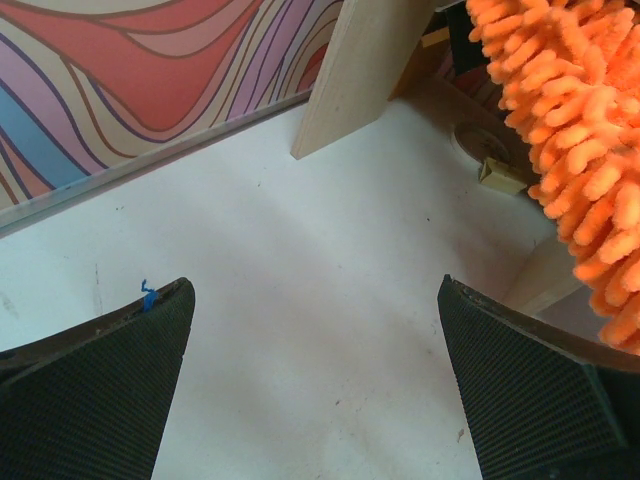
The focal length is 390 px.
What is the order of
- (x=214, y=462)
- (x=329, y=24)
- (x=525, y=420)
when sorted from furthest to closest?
(x=329, y=24) > (x=214, y=462) > (x=525, y=420)

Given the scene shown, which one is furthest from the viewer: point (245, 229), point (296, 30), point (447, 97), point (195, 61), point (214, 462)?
point (447, 97)

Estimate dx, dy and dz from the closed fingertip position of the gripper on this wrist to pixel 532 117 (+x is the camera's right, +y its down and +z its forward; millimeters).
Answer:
(105, -77, 40)

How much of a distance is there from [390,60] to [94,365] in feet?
1.286

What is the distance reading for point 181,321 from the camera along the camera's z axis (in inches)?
5.32

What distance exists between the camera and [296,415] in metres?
0.260

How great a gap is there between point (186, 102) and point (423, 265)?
0.295m

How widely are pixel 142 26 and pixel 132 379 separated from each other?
318 millimetres

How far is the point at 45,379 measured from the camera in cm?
6.9

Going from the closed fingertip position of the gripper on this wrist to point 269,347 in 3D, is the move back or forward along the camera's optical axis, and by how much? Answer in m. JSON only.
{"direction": "forward", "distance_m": 0.131}

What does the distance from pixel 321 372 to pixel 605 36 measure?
257mm

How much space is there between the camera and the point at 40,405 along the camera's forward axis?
2.66 inches

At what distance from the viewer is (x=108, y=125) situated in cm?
35.5

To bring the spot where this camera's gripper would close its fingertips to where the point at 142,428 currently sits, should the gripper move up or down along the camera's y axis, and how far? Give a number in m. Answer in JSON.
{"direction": "down", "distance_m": 0.034}

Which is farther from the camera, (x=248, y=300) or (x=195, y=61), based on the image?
(x=195, y=61)

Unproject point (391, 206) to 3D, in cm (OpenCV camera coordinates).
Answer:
(7.4, -3.4, 40.8)

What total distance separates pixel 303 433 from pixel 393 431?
6.5 cm

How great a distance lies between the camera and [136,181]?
0.328m

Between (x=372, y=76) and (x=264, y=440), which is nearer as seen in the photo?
(x=264, y=440)

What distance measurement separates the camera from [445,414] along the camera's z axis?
29.3 cm

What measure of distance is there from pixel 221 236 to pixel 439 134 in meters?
0.340

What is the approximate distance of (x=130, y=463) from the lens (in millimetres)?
100

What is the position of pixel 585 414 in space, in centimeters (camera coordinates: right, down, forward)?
(4.6, 3.0, 6.7)

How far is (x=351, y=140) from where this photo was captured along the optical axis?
45.1 cm

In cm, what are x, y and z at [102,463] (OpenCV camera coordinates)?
(-4.9, 5.1, 8.8)

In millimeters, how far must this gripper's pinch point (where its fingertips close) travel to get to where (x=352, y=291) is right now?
186

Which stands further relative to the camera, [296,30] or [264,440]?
[296,30]
